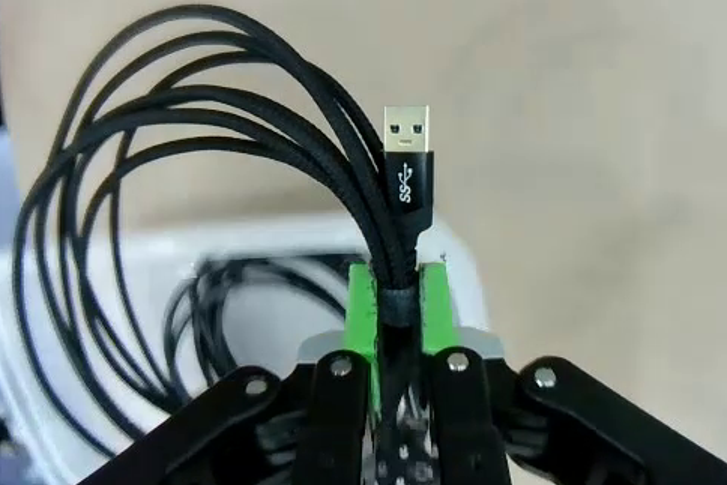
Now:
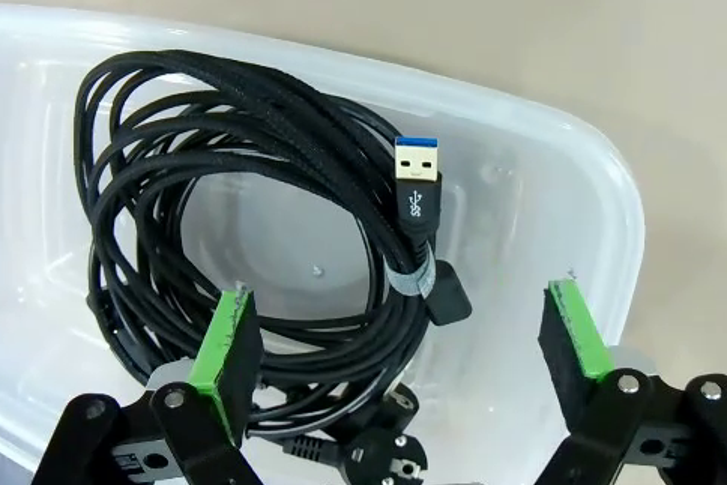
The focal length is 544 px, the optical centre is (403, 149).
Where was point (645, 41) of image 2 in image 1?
[508, 93]
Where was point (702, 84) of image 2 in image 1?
[572, 106]
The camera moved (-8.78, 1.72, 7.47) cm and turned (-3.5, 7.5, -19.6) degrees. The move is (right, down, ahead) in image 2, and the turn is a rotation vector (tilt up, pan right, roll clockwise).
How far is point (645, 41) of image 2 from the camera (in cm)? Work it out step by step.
Same point in image 1: (508, 93)
Lens distortion: too large to triangulate
Depth ≈ 24.9 cm
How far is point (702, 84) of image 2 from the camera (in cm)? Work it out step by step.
Same point in image 1: (572, 106)
Lens distortion: too large to triangulate
Depth ≈ 25.0 cm
